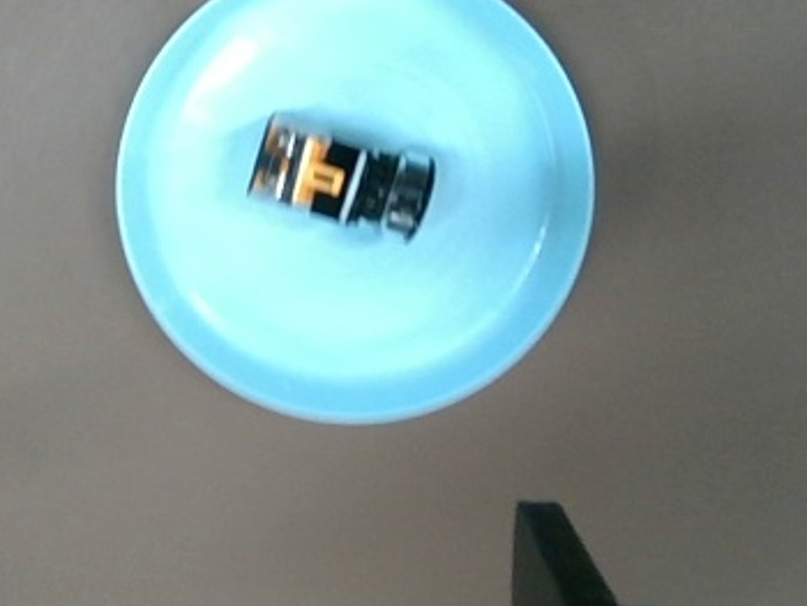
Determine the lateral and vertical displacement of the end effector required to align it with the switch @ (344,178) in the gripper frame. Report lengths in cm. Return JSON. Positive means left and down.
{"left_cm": -2.4, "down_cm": -6.0}

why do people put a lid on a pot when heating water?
A lid traps heat and steam, so the water boils sooner.

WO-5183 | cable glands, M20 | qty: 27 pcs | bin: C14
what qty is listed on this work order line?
The listed quantity is 27 pcs.

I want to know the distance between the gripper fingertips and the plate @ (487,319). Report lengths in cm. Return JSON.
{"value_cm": 21.8}

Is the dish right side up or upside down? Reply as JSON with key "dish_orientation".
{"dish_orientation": "right side up"}

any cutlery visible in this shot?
No, there's no cutlery in view.

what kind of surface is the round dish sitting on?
Plain brownish-grey flat surface

